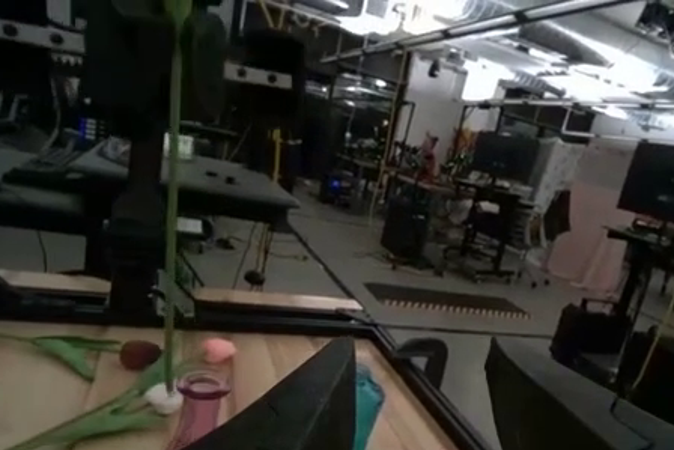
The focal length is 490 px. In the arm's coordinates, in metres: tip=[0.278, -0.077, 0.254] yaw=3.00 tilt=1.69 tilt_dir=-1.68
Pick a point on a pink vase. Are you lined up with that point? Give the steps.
Pink vase: pixel (197, 410)
Spot straight below the gripper: below the picture
Gap right in the picture ≈ -0.096 m
Gap up in the picture ≈ 0.164 m
Picture right, in the arm's axes = (cos(yaw), sin(yaw)) = (cos(3.00), sin(3.00)) = (-0.990, 0.141)
Picture up, in the arm's axes = (-sin(yaw), cos(yaw)) = (-0.141, -0.990)
Move = gap right × picture right + gap up × picture up = -0.096 × (-0.990, 0.141) + 0.164 × (-0.141, -0.990) = (0.072, -0.176) m
Target = tip + move = (0.278, -0.077) + (0.072, -0.176) = (0.350, -0.253) m
Length of the move = √(0.072² + (-0.176)²) = 0.190 m
Lined up (within 0.02 m)? 0.190 ≥ 0.02, so no
